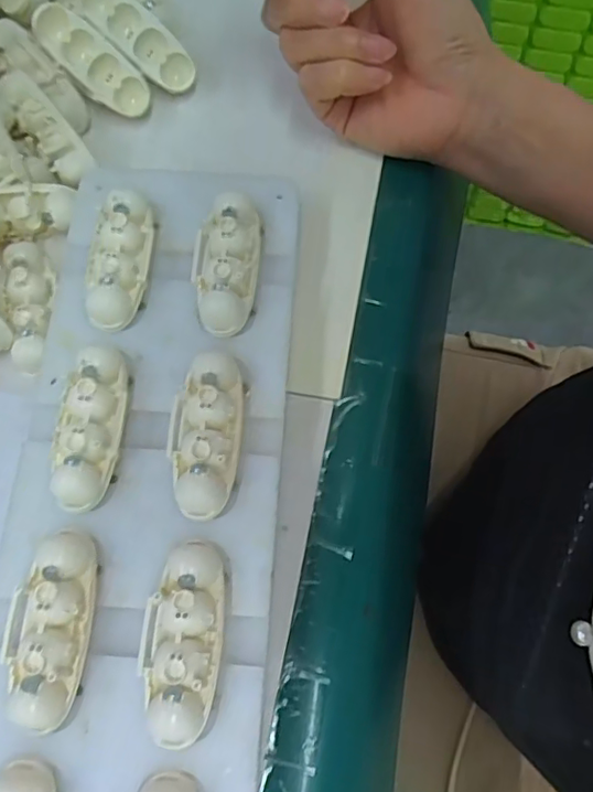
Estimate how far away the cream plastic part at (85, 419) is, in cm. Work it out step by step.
Edge pixels: (104, 346), (73, 512)
Actual span: about 6.4 cm
Span in pixels = sqrt((104 - 73)^2 + (512 - 346)^2) = 169 px
Focal length: about 630 px
Distance = focal length * actual span / span in pixels = 630 * 6.4 / 169 = 23.9 cm
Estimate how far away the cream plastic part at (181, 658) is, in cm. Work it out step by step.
Edge pixels: (194, 540), (168, 749)
Actual span: about 7.1 cm
Span in pixels = sqrt((194 - 168)^2 + (749 - 540)^2) = 211 px
Distance = focal length * actual span / span in pixels = 630 * 7.1 / 211 = 21.2 cm
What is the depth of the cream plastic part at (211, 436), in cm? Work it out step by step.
Edge pixels: (215, 351), (195, 520)
Actual span: about 6.4 cm
Span in pixels = sqrt((215 - 195)^2 + (520 - 351)^2) = 170 px
Distance = focal length * actual span / span in pixels = 630 * 6.4 / 170 = 23.7 cm
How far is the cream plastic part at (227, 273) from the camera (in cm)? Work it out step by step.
Edge pixels: (234, 192), (217, 336)
Actual span: about 6.0 cm
Span in pixels = sqrt((234 - 217)^2 + (336 - 192)^2) = 145 px
Distance = focal length * actual span / span in pixels = 630 * 6.0 / 145 = 26.1 cm
